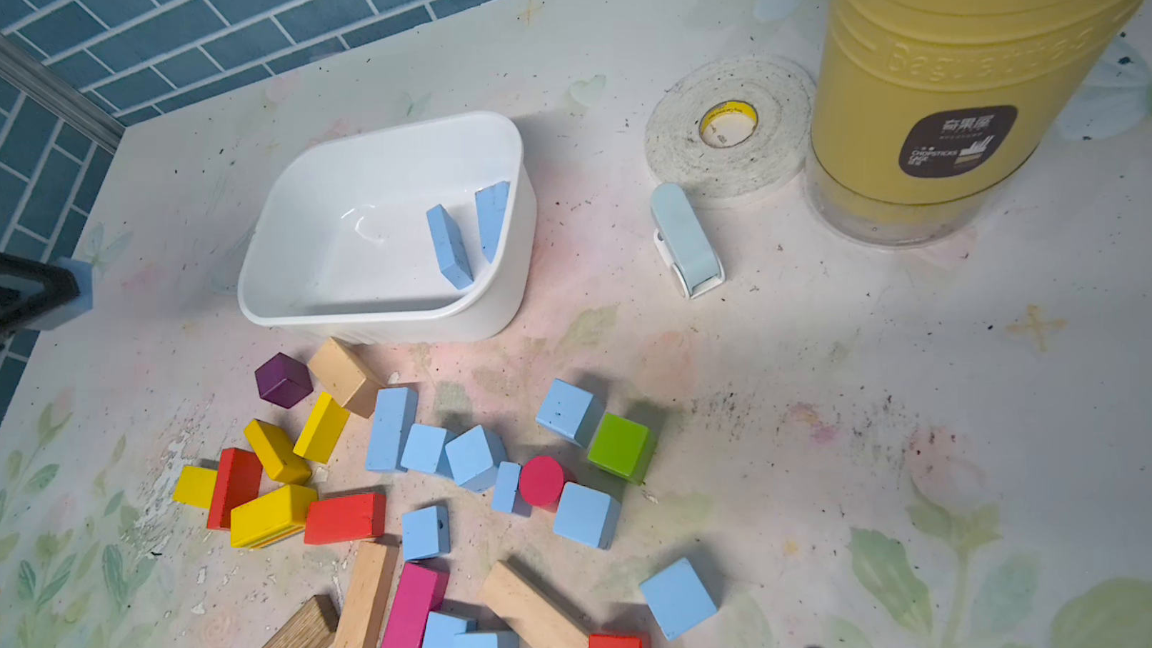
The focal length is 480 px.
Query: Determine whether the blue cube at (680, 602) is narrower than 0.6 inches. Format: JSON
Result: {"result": false}
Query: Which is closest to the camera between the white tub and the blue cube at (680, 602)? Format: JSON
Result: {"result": "blue cube"}
